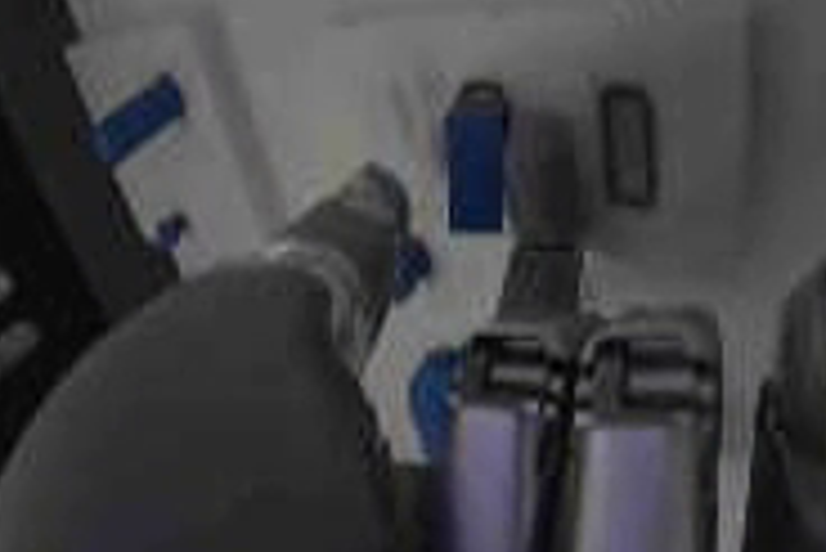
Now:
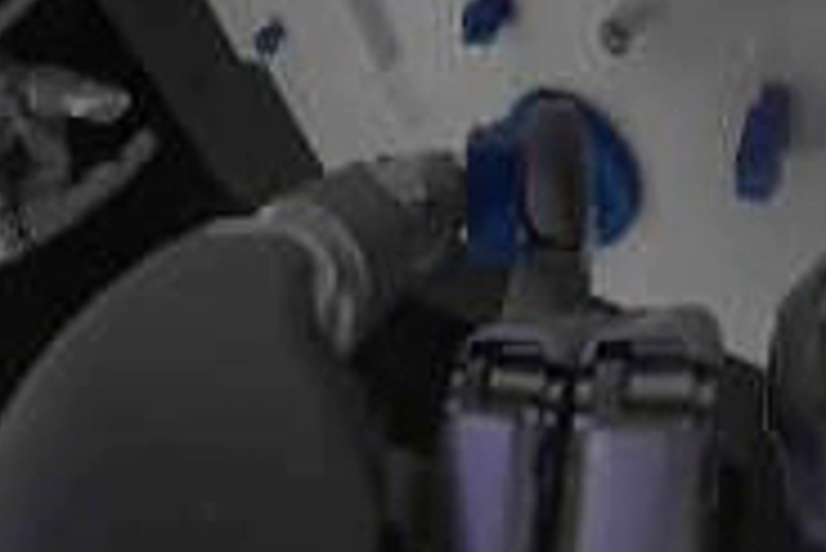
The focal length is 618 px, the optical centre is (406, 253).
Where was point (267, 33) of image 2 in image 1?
[170, 223]
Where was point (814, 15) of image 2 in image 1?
[751, 337]
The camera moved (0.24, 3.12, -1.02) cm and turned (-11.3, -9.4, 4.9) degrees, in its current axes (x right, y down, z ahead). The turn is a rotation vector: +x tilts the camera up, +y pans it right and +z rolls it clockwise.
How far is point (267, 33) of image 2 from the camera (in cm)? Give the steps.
Match in image 1: (170, 223)
Lens distortion: too large to triangulate
Depth by eye ≈ 29.6 cm
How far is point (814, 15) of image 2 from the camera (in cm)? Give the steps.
Match in image 1: (751, 337)
Lens distortion: too large to triangulate
Depth by eye ≈ 13.1 cm
